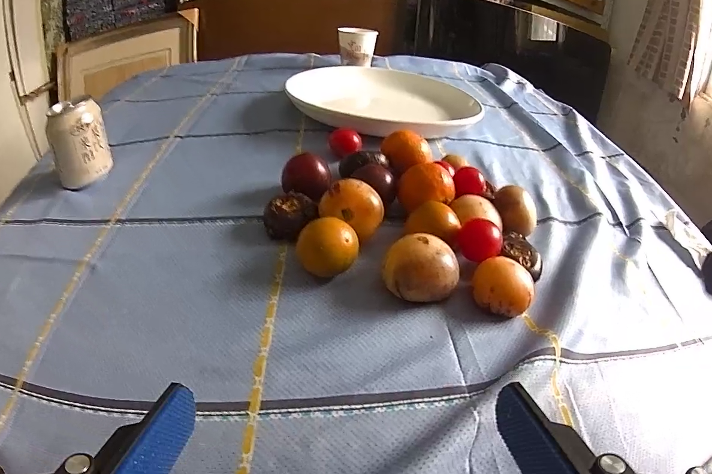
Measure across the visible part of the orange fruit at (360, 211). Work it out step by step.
True size ≈ 4.2 cm
Opposite edges: (328, 190), (380, 224)
Size in the image = √((380 − 328)² + (224 − 190)²) = 62 px
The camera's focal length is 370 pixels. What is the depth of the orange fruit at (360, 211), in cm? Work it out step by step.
Depth = focal length × true size ÷ size in the image = 370 × 4.2 ÷ 62 = 25.1 cm
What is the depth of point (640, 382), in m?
0.173
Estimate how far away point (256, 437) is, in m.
0.150
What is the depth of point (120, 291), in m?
0.216
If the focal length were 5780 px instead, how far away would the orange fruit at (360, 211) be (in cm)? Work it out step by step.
Depth = focal length × true size ÷ size in the image = 5780 × 4.2 ÷ 62 = 391.5 cm
